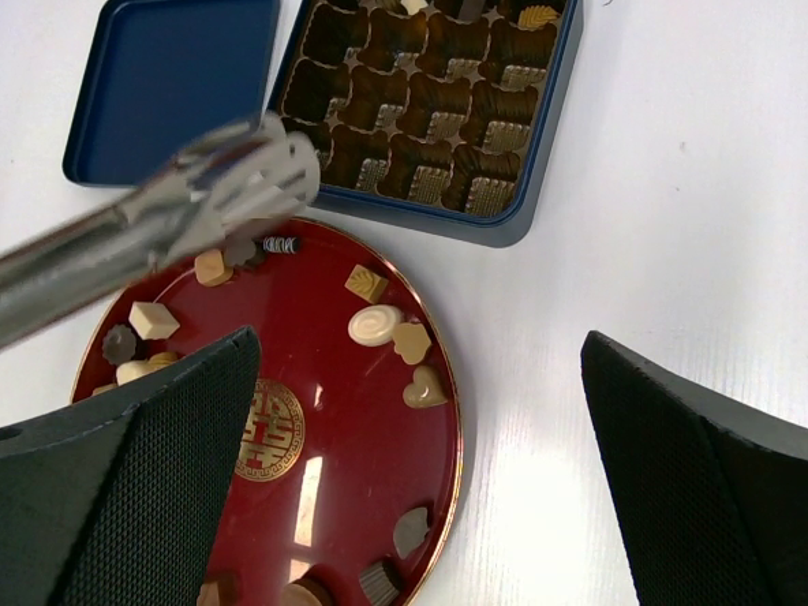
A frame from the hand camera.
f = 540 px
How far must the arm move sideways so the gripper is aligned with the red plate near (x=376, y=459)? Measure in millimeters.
31 mm to the left.
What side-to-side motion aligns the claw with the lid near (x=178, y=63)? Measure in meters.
0.220 m to the left.
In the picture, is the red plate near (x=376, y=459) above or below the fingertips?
Below.
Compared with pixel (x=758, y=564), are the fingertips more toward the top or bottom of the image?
Top.
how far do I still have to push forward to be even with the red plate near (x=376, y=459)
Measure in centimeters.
5.1 cm.
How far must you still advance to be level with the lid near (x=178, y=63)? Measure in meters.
0.363 m.
